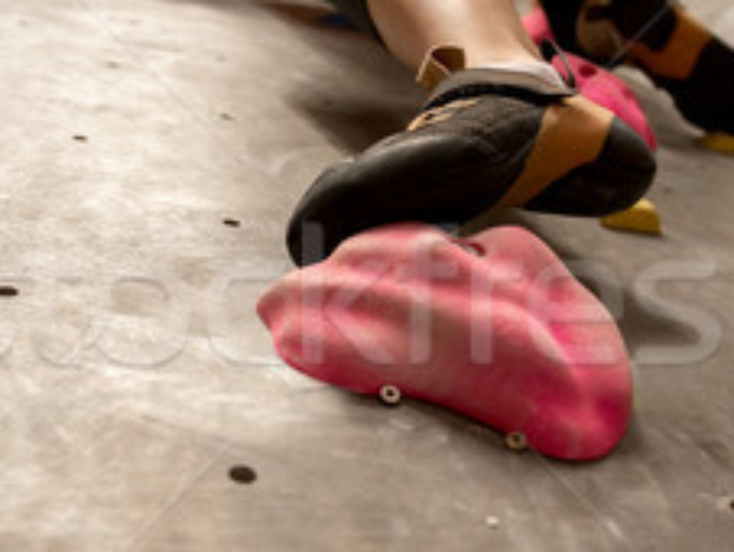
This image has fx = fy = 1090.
What's the biggest dimension of the large pink climbing hold near [462, 332] (cm)? Format: JSON
Answer:
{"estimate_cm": 25.4}
Next: overall length of the climbing shoe near [479, 160]. Measure in cm. Format: JSON
Answer:
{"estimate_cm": 26.2}
